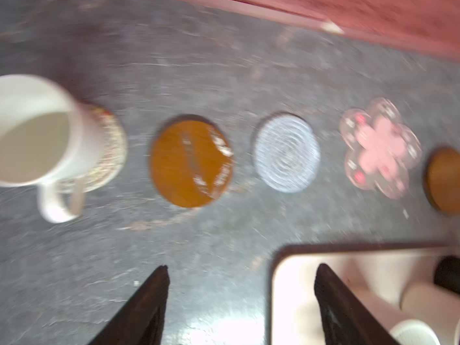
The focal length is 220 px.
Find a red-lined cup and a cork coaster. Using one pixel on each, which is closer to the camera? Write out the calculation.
Red-lined cup: at (427, 303), depth ≈ 31.9 cm
Cork coaster: at (449, 179), depth ≈ 38.9 cm
Compare the depths: 31.9 < 38.9
Closer: red-lined cup
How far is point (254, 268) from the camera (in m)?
0.31
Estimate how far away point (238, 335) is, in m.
0.30
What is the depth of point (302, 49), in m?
0.36
